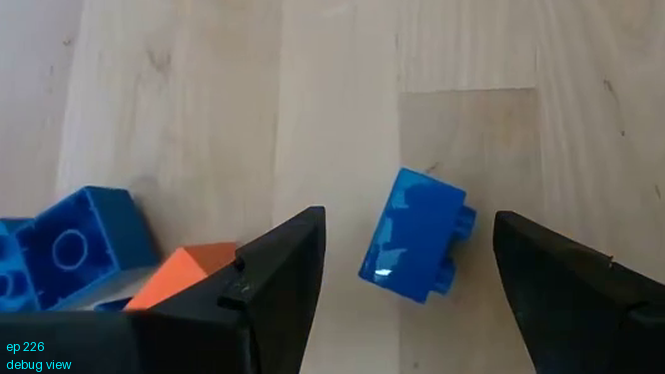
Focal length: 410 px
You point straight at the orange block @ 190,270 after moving 64 mm left and 14 mm down.
